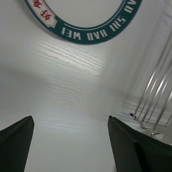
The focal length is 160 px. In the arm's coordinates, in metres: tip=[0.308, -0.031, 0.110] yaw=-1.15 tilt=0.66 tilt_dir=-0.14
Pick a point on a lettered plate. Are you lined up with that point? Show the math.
Lettered plate: at (88, 34)
Going straight down, the gripper lands at: (45, 90)
Error right in the picture ≈ 0.064 m
Error up in the picture ≈ 0.079 m
Picture right, in the arm's axes = (cos(yaw), sin(yaw)) = (cos(-1.15), sin(-1.15)) = (0.408, -0.913)
Picture up, in the arm's axes = (-sin(yaw), cos(yaw)) = (0.913, 0.408)
Move = error right · picture right + error up · picture up = 0.064 · (0.408, -0.913) + 0.079 · (0.913, 0.408) = (0.098, -0.026) m
Target = tip + move = (0.308, -0.031) + (0.098, -0.026) = (0.406, -0.057) m
Length of the move = √(0.098² + (-0.026)²) = 0.101 m
Lined up (within 0.02 m)? 0.101 ≥ 0.02, so no
